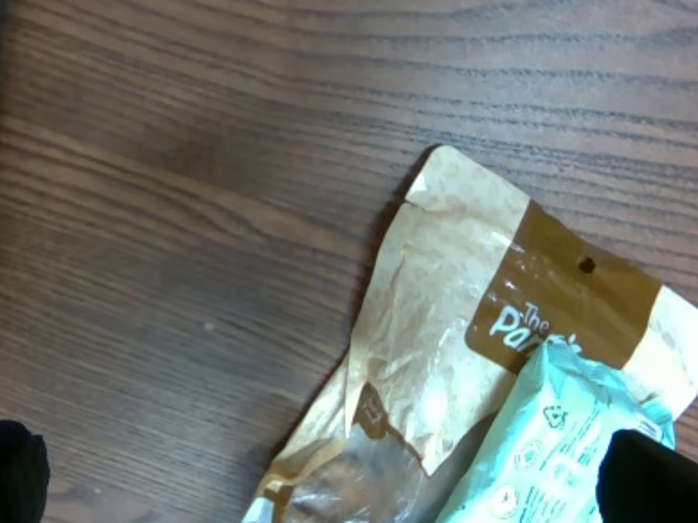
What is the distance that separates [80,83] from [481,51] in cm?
16.2

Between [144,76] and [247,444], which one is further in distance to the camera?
[247,444]

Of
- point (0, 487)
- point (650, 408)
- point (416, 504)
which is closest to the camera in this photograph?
point (0, 487)

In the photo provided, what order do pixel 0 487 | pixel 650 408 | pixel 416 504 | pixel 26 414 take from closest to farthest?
pixel 0 487, pixel 416 504, pixel 650 408, pixel 26 414

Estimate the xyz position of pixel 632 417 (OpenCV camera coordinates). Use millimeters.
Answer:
(108, 60, 230)

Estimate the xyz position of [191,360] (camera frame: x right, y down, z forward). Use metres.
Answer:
(-0.071, 0.044, 0.261)

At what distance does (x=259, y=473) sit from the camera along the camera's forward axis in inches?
10.79

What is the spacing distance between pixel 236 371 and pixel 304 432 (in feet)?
0.135

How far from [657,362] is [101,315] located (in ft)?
0.780

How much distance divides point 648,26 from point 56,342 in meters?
0.280

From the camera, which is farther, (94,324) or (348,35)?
(94,324)

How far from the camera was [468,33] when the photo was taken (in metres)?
0.228

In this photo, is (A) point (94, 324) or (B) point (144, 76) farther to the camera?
(A) point (94, 324)

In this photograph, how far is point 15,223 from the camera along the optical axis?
245mm

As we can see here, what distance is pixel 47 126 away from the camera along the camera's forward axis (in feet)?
0.772

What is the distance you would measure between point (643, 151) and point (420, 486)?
0.159 metres

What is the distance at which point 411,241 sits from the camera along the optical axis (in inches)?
8.85

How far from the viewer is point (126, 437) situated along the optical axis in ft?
0.886

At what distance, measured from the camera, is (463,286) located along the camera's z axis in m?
0.222

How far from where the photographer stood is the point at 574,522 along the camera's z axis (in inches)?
9.02

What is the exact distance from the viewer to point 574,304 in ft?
0.762

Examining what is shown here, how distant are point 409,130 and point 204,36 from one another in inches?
3.54

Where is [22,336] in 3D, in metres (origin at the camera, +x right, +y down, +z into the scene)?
(-0.149, 0.034, 0.258)
